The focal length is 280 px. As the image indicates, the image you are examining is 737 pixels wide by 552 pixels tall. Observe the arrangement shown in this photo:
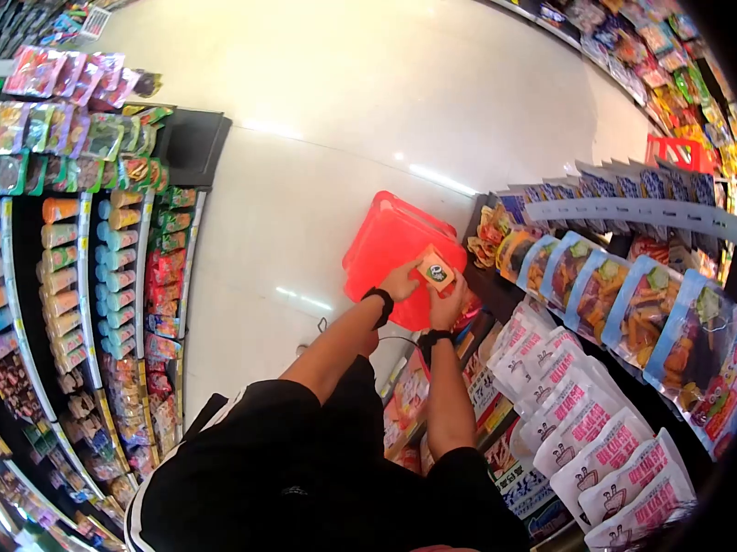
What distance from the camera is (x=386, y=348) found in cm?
145.6

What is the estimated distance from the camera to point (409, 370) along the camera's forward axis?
1.204 metres

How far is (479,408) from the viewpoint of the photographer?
0.711 meters

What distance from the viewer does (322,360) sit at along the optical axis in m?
0.350

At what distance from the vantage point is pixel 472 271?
0.987 m

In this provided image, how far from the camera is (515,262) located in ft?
1.861

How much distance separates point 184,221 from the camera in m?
1.127

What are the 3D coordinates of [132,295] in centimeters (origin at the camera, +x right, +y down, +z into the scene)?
(-102.5, 9.9, 92.4)

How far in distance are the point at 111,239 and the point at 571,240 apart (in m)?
1.386

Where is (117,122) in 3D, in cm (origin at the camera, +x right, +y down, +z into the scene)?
(-75.2, -47.3, 50.7)

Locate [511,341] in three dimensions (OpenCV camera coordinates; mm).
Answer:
(255, 116, 448)

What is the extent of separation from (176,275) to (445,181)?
64.07 inches

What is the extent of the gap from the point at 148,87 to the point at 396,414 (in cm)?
160.7

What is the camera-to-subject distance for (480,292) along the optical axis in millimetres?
872

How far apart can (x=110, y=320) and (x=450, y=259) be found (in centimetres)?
135.3

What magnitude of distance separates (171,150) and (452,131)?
1632 millimetres

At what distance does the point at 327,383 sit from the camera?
35.5 centimetres
